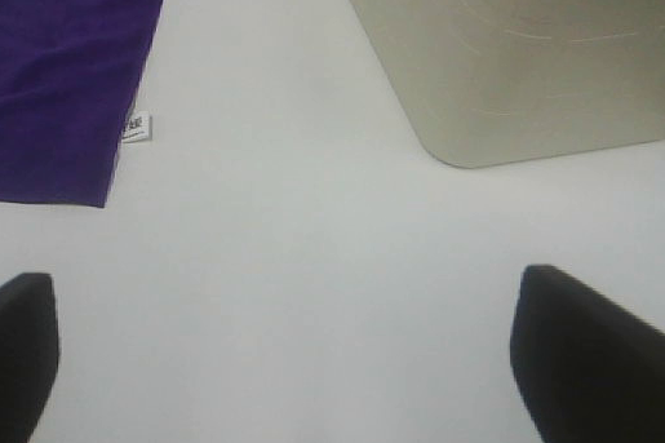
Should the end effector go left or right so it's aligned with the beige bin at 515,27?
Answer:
Right
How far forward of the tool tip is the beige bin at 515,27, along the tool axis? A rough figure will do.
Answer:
0.25 meters
